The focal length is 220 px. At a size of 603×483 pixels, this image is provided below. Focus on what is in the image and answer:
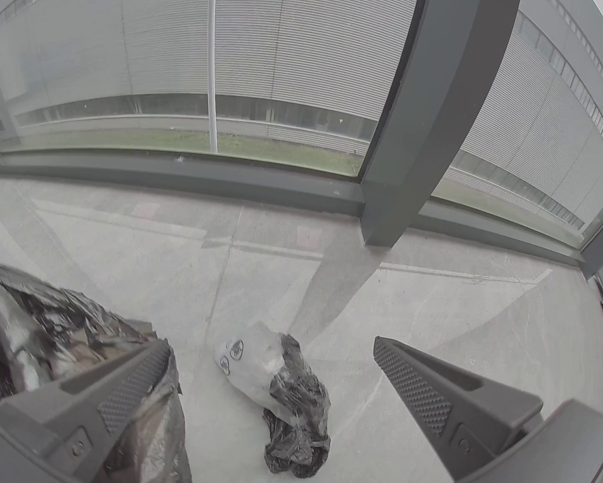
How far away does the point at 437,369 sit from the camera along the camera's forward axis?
65 mm

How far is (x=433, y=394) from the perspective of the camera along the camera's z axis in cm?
5.8

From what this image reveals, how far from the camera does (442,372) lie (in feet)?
0.205

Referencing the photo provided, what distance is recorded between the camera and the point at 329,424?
0.779ft

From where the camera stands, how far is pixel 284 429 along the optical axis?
20.1 centimetres

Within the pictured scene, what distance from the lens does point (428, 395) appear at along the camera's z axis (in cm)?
6.0

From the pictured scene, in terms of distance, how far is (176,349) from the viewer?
249 millimetres
